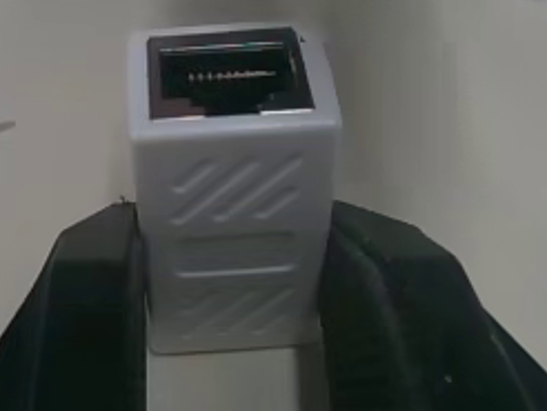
the white coupler at [225, 183] overall length: 0.037m.
width across the white coupler at [225, 183]: 0.020m.
depth of the white coupler at [225, 183]: 0.087m.
